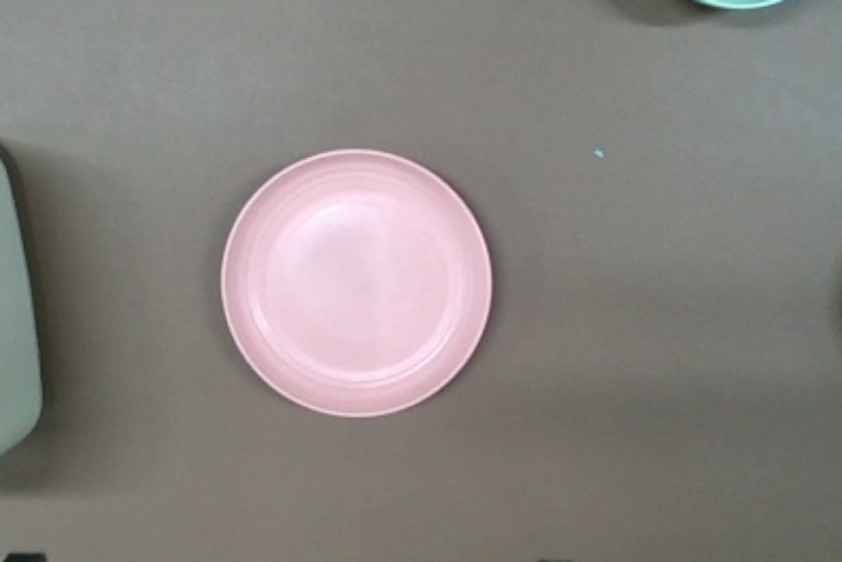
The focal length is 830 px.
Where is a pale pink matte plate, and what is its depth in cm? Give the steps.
Position in the image: (354, 279)
Opposite edges: (222, 284), (490, 284)
Apparent span = 490 − 222 = 268 px
Physical span ≈ 19.9 cm
Distance = focal length × physical span ÷ apparent span = 830 × 19.9 ÷ 268 = 61.6 cm
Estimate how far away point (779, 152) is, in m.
0.592
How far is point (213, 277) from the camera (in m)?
0.634
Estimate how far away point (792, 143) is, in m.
0.590
